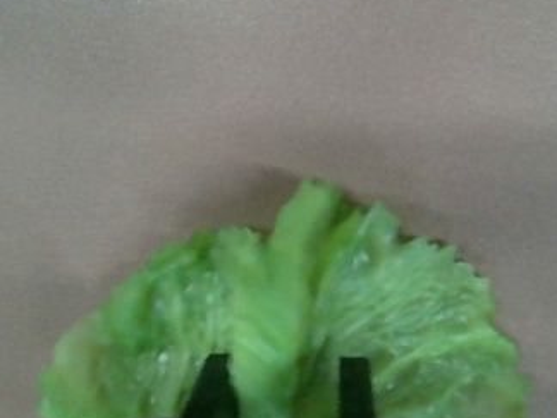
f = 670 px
Question: If I'm looking through this camera, how far away is the lettuce leaf at (x=298, y=334)? I need it in mm. Answer in JSON.
Answer: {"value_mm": 150}

Question: What's the distance between pixel (x=452, y=79) and the lettuce leaf at (x=298, y=334)? I need it in mm. Answer in JSON.
Answer: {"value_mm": 69}

Question: Based on this photo, what's the distance between pixel (x=480, y=277) and pixel (x=177, y=298)? I need it in mm. Answer in JSON.
Answer: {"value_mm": 73}

